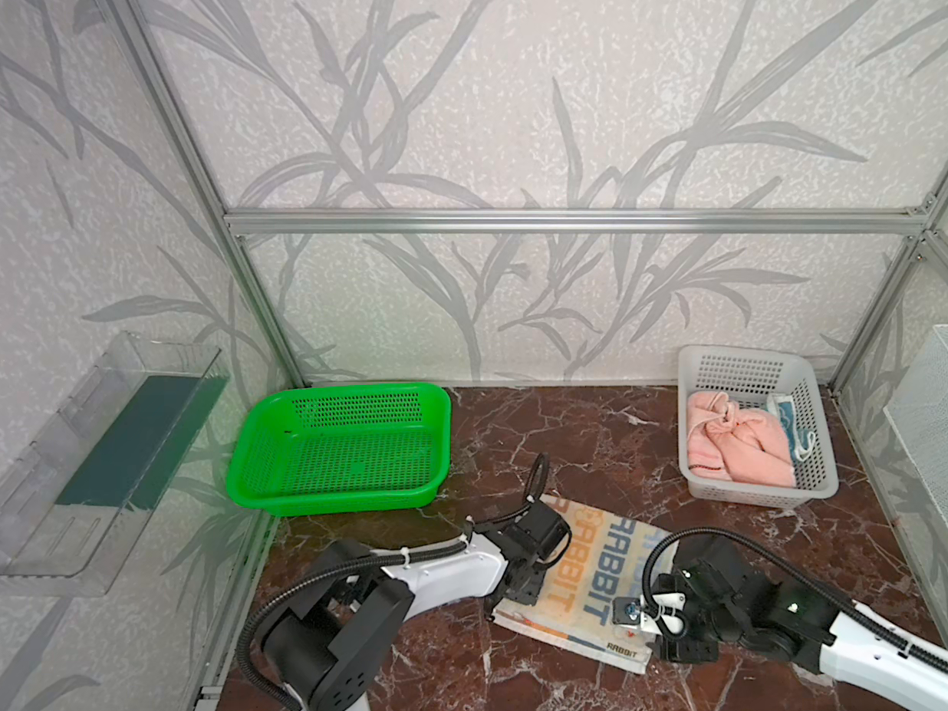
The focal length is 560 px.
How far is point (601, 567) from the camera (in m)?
0.96
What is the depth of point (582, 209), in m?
0.98
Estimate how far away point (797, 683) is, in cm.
84.5
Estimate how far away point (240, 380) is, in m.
1.06
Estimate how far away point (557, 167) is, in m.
0.93
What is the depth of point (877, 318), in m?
1.12
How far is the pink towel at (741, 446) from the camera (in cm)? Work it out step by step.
True size ≈ 14.6 cm
Edges: (736, 483), (746, 409)
Size in pixels = √((746 - 736)² + (483 - 409)²) = 75 px
Depth = focal length × true size / size in pixels = 560 × 14.6 / 75 = 109.0 cm
